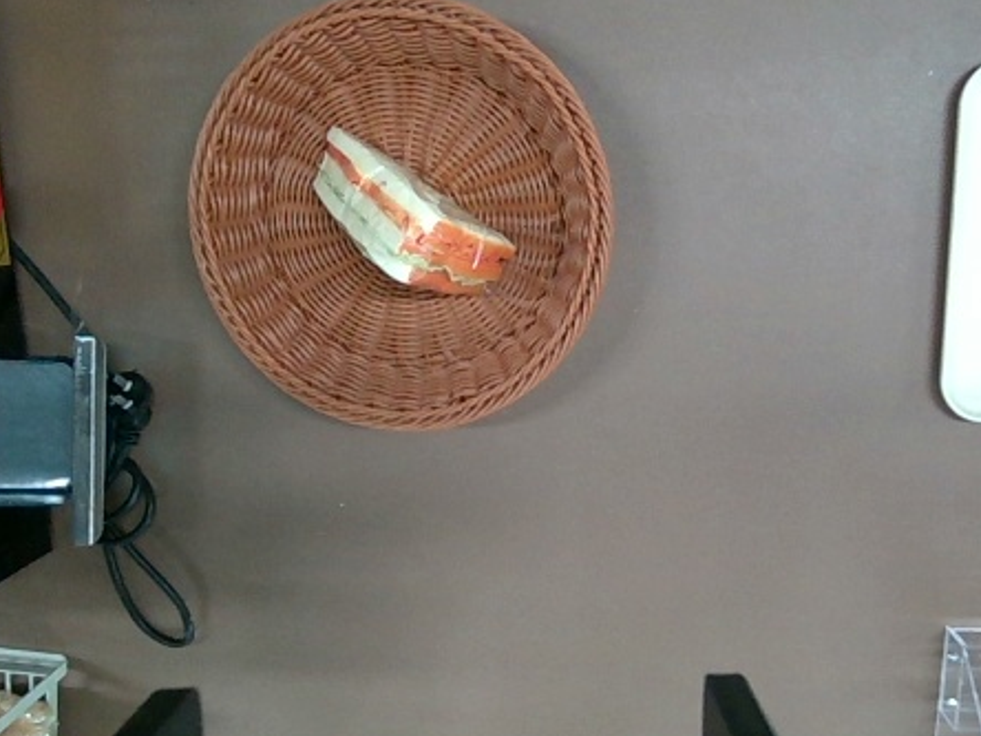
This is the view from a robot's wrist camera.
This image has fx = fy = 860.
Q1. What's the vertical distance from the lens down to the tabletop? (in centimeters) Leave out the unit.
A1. 64.9

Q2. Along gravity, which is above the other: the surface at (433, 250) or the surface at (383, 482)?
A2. surface at (433, 250)

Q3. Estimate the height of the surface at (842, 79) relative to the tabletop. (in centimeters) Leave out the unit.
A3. 0.0

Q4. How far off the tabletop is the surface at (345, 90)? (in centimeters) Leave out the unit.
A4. 1.9

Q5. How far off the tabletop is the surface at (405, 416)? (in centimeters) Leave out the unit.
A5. 5.5

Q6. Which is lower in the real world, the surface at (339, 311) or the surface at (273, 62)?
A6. surface at (339, 311)

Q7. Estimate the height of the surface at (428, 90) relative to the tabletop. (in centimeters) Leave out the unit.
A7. 1.8

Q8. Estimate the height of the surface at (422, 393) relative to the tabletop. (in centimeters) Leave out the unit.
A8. 3.9

